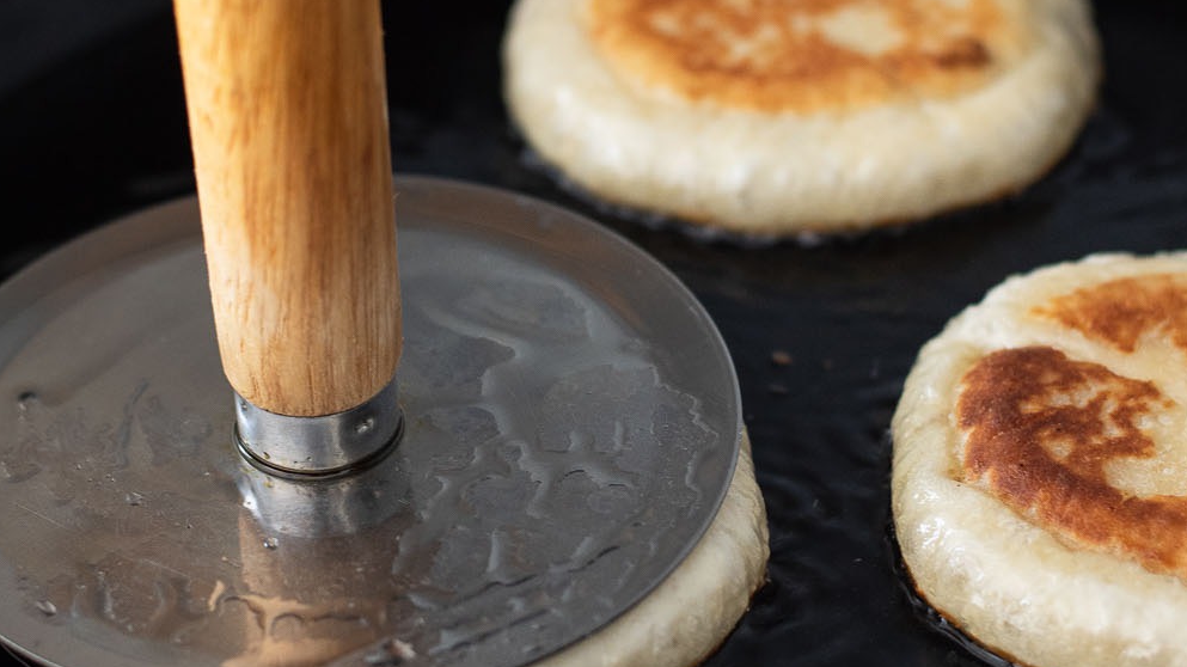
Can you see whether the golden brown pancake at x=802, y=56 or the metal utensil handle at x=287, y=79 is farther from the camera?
golden brown pancake
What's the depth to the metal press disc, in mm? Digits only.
444
